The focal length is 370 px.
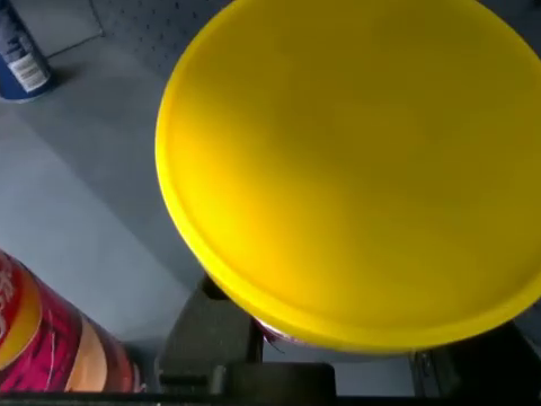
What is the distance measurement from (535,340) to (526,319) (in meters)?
0.021

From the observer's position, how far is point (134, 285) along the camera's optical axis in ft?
0.969

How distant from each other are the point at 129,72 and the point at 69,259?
254 millimetres

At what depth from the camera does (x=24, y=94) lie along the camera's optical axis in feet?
1.377

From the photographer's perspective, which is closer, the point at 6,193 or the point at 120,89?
the point at 6,193

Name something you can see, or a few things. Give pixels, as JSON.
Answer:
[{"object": "yellow lid", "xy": [373, 168]}]

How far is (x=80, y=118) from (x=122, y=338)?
0.831 feet

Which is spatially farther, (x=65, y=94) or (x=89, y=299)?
(x=65, y=94)

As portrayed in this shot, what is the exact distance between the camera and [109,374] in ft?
0.610

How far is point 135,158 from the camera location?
0.376 metres

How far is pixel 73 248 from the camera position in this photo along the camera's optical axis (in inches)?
12.40

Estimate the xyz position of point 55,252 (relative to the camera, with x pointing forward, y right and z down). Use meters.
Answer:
(0.314, -0.175, 0.040)

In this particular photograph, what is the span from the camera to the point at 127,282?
0.297 meters

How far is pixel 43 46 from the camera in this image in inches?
18.73

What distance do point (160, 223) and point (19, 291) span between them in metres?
0.194

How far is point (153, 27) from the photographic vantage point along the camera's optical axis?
1.309ft

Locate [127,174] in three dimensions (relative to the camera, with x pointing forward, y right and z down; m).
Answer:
(0.364, -0.136, -0.027)

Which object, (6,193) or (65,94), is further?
(65,94)
